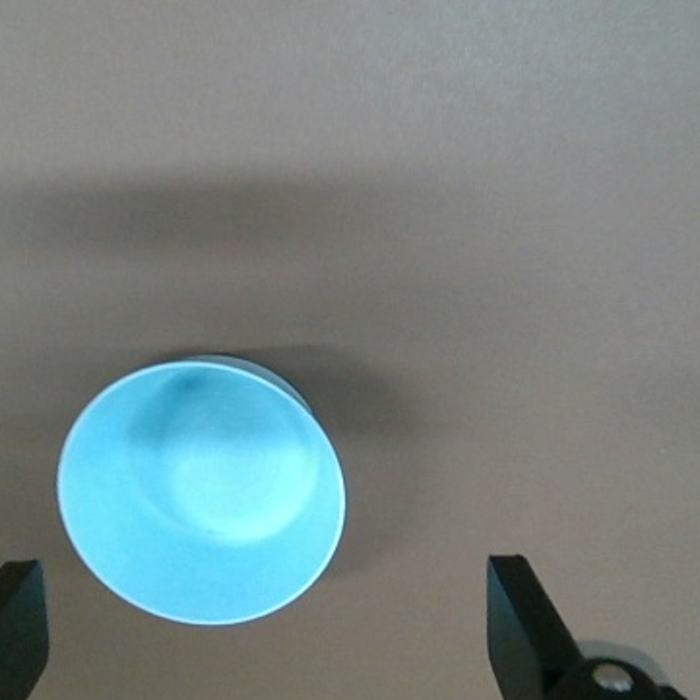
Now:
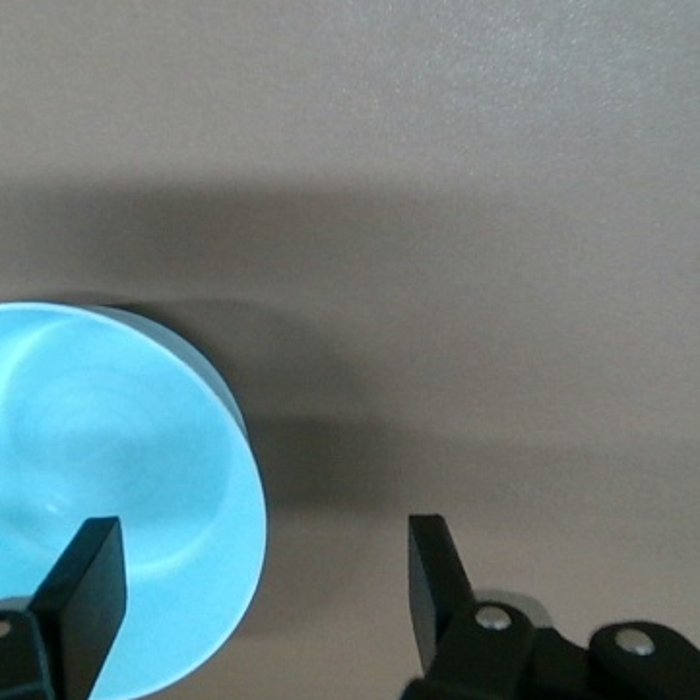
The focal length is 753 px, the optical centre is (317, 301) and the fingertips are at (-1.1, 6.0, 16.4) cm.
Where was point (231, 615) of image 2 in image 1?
[319, 563]
